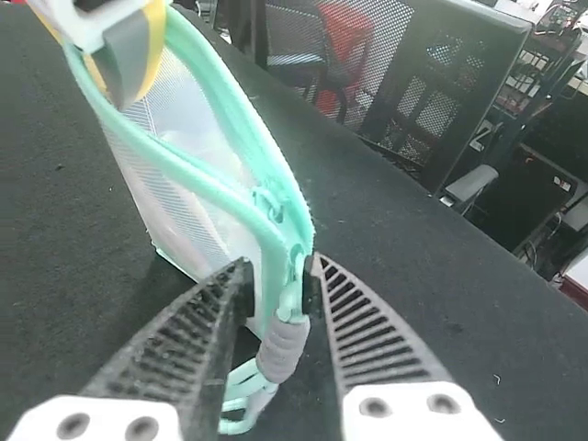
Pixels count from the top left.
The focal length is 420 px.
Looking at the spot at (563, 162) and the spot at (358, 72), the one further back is the spot at (563, 162).
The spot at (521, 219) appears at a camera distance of 1.413 m.
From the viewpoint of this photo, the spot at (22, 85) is 0.436 m away.
